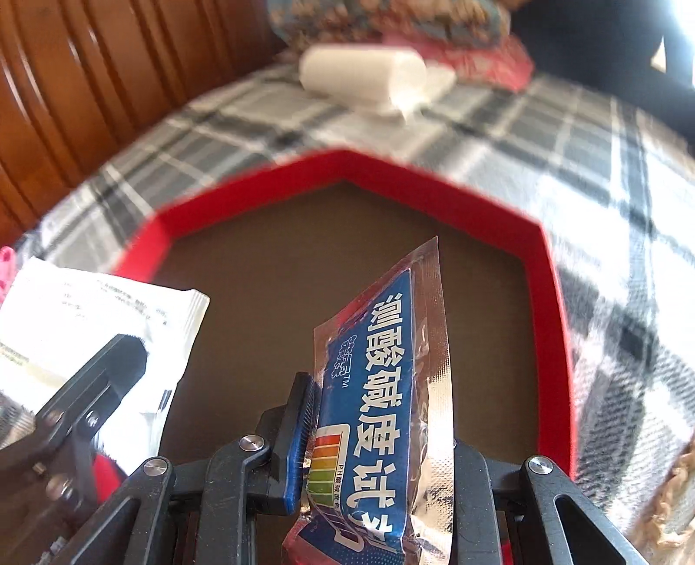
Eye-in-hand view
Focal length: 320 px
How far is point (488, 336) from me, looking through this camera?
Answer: 0.151 m
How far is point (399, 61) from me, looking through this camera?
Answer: 0.273 m
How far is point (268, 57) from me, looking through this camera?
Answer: 0.517 m
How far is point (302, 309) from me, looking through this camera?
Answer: 0.176 m
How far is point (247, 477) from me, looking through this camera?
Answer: 0.057 m
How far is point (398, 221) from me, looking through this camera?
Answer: 0.203 m
